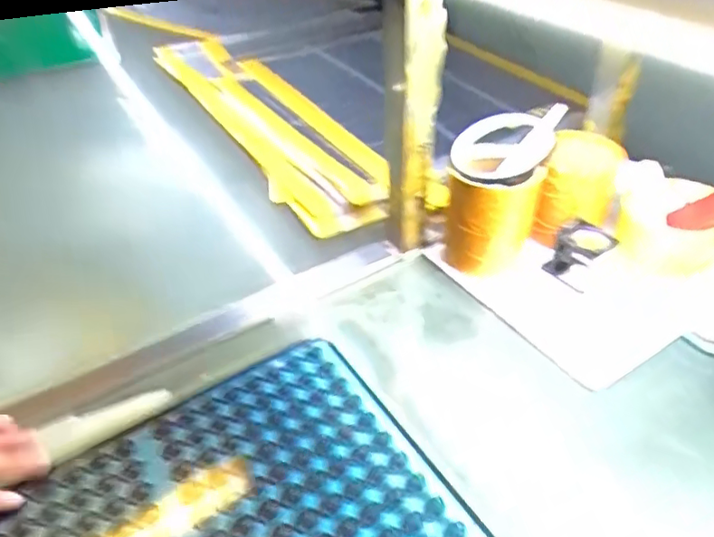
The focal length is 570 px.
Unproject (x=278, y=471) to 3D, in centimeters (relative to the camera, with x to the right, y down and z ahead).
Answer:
(-5.5, 14.2, 40.1)

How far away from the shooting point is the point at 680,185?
54.1 cm

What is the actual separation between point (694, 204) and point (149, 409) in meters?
0.521

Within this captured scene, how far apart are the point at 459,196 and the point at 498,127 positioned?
0.079 meters

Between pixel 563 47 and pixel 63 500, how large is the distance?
799 millimetres

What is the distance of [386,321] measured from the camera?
0.521 metres

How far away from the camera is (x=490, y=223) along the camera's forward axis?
51.8 centimetres

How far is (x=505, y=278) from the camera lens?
21.99 inches

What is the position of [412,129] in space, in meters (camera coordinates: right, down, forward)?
(0.047, -0.118, 0.485)

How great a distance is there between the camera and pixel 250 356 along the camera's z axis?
49.8 cm

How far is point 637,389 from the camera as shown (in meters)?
0.447

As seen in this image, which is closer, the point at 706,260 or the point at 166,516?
the point at 166,516

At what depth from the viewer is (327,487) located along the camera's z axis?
390 millimetres

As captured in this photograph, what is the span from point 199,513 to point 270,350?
15.3cm

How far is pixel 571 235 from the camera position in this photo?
1.694 ft

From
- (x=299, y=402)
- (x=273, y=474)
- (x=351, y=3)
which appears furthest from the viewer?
(x=351, y=3)

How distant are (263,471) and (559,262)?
1.096ft

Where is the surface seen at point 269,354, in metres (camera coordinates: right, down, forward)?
(-0.076, 0.074, 0.491)

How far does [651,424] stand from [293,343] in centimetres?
29.0

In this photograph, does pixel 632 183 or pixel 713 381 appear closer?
pixel 713 381

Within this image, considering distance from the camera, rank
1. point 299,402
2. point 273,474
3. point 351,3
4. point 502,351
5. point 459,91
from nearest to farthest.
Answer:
point 273,474
point 299,402
point 502,351
point 459,91
point 351,3

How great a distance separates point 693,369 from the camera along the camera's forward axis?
1.493 feet

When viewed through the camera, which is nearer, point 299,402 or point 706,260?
point 299,402
